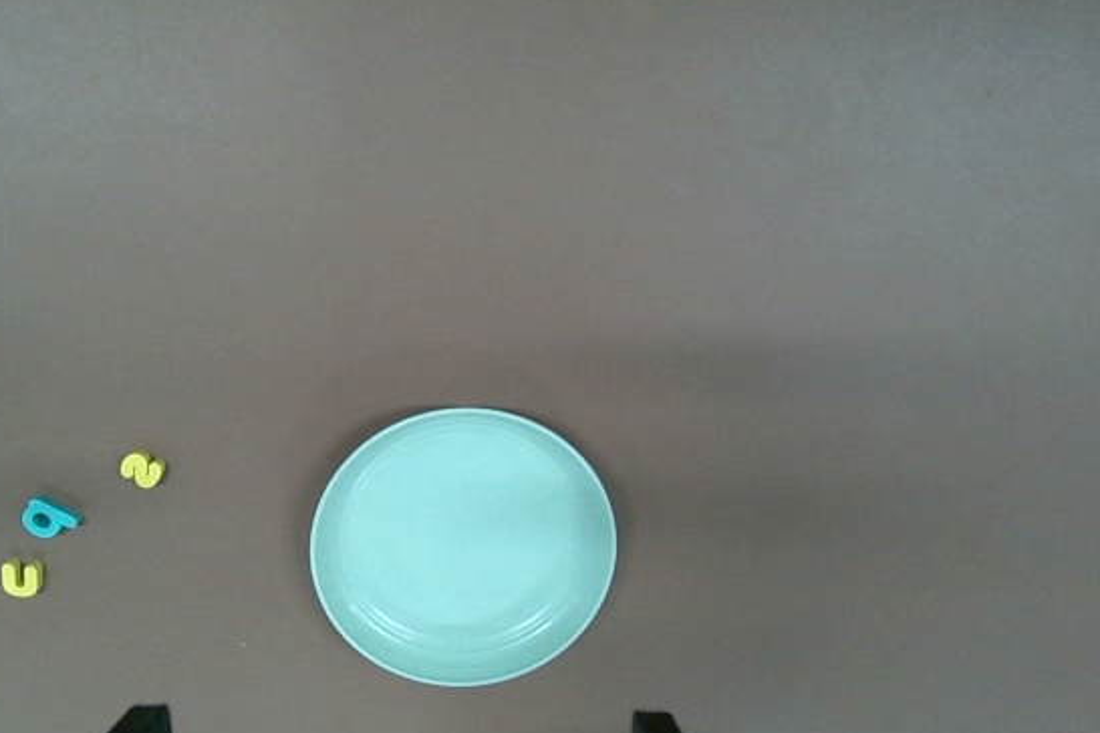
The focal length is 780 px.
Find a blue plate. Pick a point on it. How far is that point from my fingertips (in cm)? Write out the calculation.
Where the fingertips would meet: at (408, 727), depth ≈ 16.4 cm
Blue plate: at (466, 526), depth ≈ 52.0 cm
Ahead = object depth - fingertip depth = 52.0 - 16.4 = 35.6 cm
Right of the fingertips ≈ 1.5 cm
Down from the fingertips ≈ -0.5 cm
Straight-line distance = √(ahead² + right² + down²) = √(35.6² + 1.5² + (-0.5)²) = 35.6 cm
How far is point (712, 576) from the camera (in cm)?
54.1
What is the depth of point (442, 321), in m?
0.48
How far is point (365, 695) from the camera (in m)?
0.56
